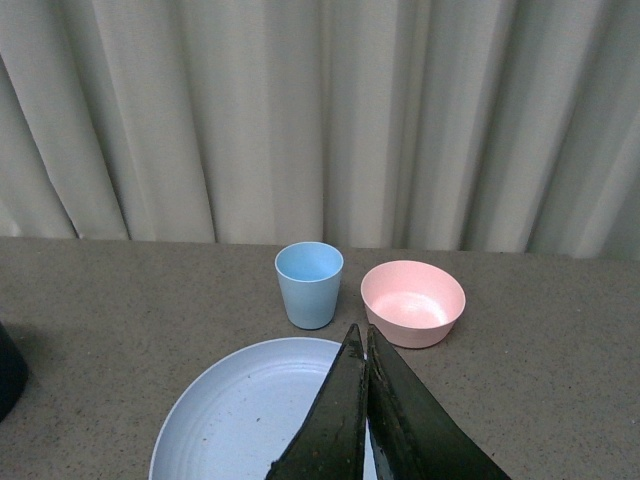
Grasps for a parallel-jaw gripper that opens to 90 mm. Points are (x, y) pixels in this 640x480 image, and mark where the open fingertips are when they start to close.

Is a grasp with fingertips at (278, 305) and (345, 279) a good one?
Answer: Yes

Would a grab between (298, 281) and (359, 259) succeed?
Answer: No

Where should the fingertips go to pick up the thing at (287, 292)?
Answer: [[271, 299], [349, 295]]

